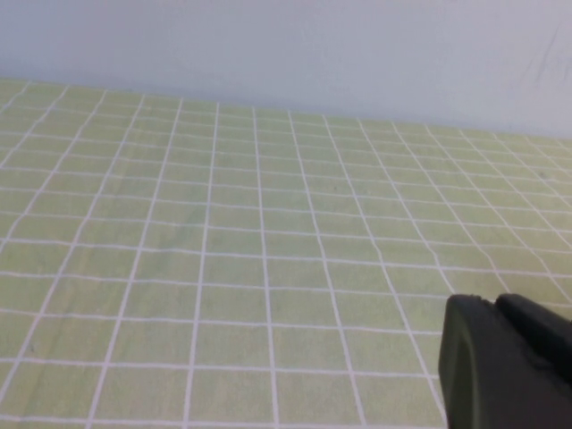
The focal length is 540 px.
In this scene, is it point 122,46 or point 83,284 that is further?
point 122,46

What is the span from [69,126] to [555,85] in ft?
2.229

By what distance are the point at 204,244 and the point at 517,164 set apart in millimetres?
474

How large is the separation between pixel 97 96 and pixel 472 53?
1.778ft

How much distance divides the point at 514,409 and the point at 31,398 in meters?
0.313

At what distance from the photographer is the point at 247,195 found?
1.903 ft

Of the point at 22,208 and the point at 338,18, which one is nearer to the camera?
the point at 22,208

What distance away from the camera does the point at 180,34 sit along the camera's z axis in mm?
749

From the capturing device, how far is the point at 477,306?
0.344ft

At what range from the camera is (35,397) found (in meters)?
0.319

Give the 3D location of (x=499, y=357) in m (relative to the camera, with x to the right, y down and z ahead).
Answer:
(0.034, 0.021, 0.085)

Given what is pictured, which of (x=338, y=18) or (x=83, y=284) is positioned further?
(x=338, y=18)

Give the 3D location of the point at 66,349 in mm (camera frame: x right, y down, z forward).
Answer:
(-141, 84, 355)

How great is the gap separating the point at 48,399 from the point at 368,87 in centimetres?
62.2

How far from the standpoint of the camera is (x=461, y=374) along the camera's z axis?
0.323 ft

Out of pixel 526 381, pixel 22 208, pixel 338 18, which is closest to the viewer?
pixel 526 381

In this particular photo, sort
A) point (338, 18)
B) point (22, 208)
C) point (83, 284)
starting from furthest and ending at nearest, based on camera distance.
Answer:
point (338, 18) > point (22, 208) > point (83, 284)

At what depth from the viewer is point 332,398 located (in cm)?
33.7

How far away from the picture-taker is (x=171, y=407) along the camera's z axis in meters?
0.320

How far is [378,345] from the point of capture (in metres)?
0.385

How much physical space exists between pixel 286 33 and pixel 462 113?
11.38 inches

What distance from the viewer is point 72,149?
25.43 inches

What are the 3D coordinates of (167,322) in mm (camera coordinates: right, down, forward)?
(-82, 72, 387)
